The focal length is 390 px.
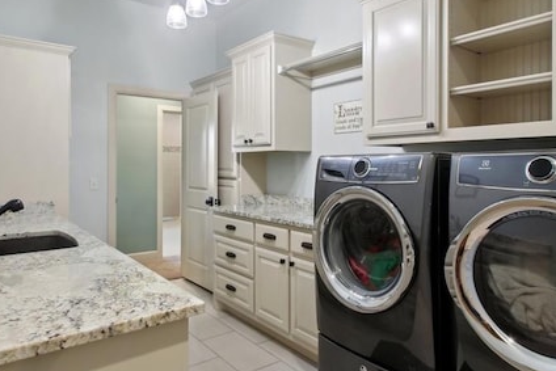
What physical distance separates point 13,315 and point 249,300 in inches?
84.1

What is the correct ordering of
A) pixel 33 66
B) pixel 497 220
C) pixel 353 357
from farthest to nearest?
1. pixel 33 66
2. pixel 353 357
3. pixel 497 220

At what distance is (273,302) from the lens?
2.74 m

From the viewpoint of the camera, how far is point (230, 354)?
8.73 ft

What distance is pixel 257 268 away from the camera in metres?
2.88

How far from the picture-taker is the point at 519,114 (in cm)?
200

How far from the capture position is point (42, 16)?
11.3ft

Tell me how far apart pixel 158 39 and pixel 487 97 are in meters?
3.30

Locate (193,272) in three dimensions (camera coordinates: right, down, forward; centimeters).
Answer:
(-88, 89, 417)

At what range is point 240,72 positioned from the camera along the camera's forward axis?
133 inches

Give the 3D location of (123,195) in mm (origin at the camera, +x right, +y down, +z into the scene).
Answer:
(-1983, 123, 5073)

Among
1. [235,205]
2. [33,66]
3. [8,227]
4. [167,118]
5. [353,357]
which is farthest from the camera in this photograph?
[167,118]

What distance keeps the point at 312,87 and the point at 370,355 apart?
2.08 meters

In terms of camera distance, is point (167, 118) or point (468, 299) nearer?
point (468, 299)

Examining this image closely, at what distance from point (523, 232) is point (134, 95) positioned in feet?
12.0

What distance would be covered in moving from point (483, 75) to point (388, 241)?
1.12m

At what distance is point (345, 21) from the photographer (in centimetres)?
289

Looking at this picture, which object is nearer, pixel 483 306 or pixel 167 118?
pixel 483 306

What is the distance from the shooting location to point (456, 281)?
56.6 inches

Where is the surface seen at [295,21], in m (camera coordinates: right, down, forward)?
(0.16, -1.45, 3.36)

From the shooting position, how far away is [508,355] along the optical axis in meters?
1.33

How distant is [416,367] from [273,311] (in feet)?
4.17
